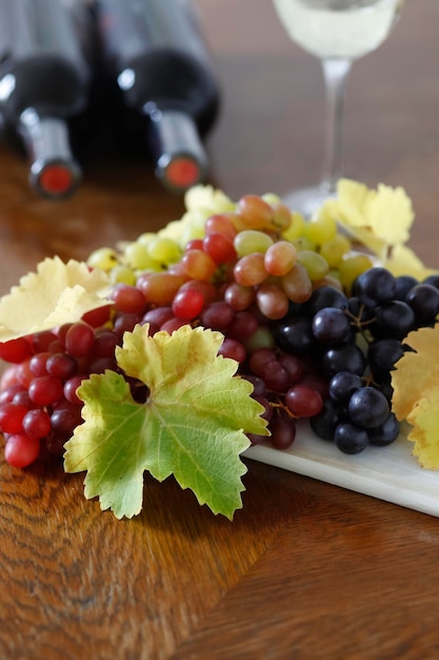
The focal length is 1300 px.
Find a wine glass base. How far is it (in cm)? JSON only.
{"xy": [307, 199], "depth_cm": 80.9}
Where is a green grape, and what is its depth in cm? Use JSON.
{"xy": [252, 243], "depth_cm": 59.5}
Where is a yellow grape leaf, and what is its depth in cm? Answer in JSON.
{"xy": [165, 423], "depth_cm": 55.6}
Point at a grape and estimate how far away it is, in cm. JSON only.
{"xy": [159, 287], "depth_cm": 59.8}
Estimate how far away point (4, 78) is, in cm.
80.2
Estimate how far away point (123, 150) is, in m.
0.867
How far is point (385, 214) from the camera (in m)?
0.649
